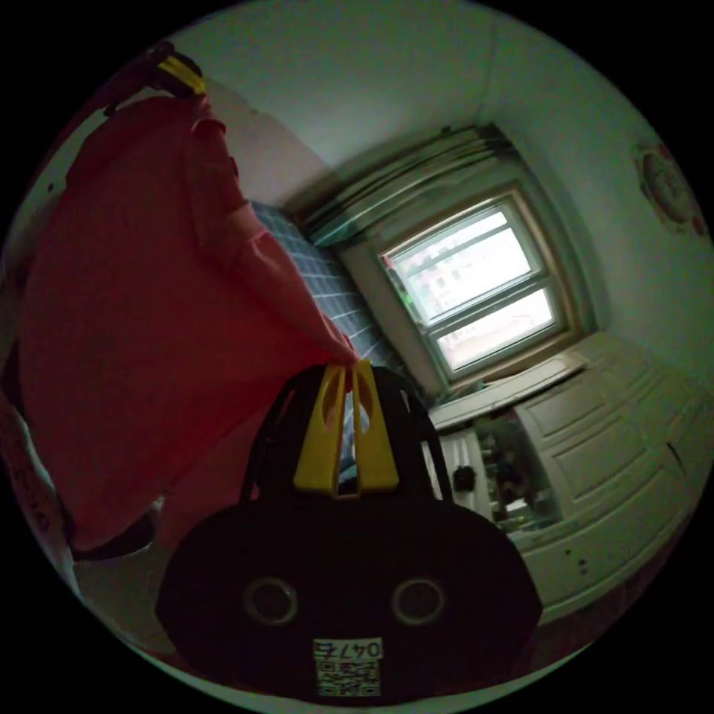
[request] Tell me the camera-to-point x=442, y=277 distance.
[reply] 1.95 m
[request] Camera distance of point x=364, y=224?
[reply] 1.72 m
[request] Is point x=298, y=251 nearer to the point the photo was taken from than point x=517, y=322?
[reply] yes
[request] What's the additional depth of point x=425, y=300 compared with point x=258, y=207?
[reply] 0.90 m
